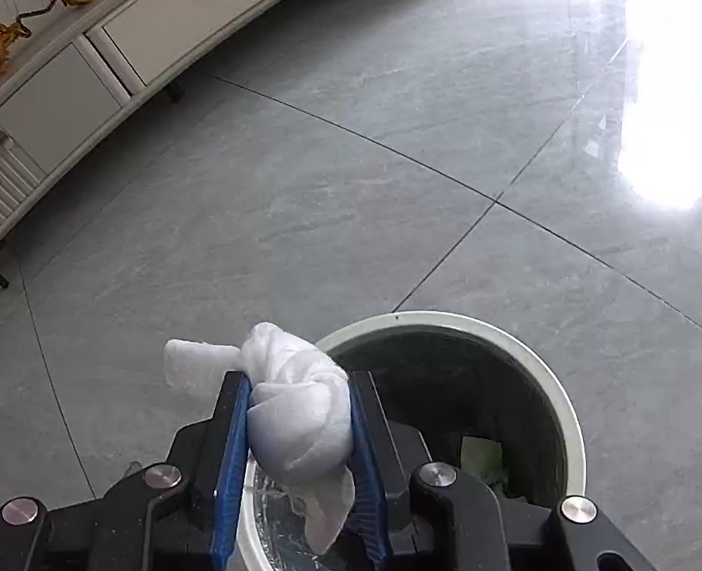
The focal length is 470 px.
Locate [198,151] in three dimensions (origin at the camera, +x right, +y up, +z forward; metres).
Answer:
(-0.362, 0.323, 1.062)

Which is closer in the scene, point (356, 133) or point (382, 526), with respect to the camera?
point (382, 526)

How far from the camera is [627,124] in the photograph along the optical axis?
0.724m

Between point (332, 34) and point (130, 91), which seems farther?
point (332, 34)

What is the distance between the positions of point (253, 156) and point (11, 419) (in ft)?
2.580

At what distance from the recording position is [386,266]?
722mm

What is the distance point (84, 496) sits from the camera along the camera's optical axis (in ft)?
2.105

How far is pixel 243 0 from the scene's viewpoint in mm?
1107

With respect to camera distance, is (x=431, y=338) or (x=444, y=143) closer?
(x=431, y=338)

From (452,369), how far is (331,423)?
29.2 cm

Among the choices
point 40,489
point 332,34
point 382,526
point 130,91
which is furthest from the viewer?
point 332,34

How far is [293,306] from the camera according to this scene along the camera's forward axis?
733 mm

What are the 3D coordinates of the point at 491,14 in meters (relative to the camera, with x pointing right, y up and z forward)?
(0.380, 0.680, 1.028)

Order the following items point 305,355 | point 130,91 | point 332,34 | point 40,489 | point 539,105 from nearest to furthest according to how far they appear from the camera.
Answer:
1. point 305,355
2. point 40,489
3. point 539,105
4. point 130,91
5. point 332,34

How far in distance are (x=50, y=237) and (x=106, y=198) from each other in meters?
0.208

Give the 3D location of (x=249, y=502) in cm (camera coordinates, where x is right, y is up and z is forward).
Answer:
(-7.1, -16.0, 31.7)

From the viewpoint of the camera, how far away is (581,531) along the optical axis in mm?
68

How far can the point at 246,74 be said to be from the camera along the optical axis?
3.944 ft

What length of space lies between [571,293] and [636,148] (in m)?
0.322

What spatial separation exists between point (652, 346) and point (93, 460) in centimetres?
86.8

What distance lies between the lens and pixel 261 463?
107 mm

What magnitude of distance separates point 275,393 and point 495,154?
761mm

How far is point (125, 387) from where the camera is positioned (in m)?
0.741
